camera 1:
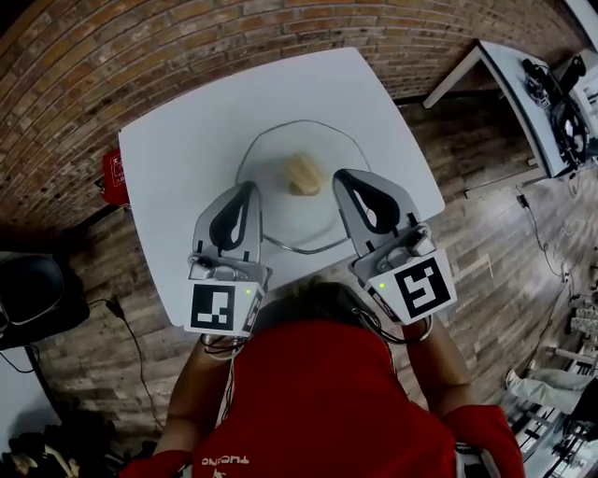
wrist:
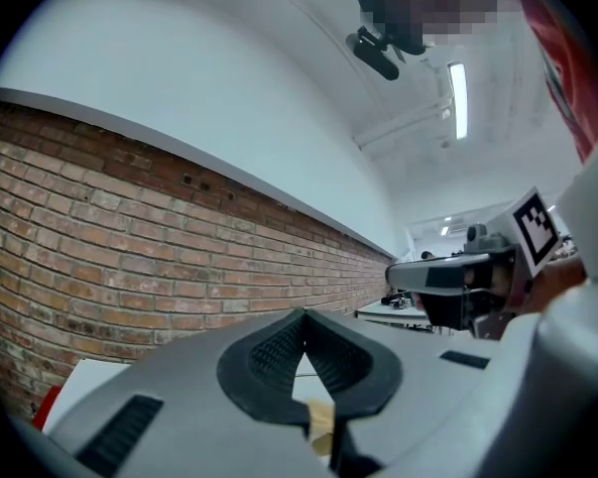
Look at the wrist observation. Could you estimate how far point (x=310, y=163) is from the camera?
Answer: Maybe 0.93 metres.
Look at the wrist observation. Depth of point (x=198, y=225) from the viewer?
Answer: I'd estimate 0.54 metres.
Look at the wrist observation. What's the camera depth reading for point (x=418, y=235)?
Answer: Roughly 3.91 metres from the viewpoint.
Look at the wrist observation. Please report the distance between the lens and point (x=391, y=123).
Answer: Roughly 1.45 metres.
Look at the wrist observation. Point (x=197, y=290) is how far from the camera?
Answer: Approximately 0.50 metres.
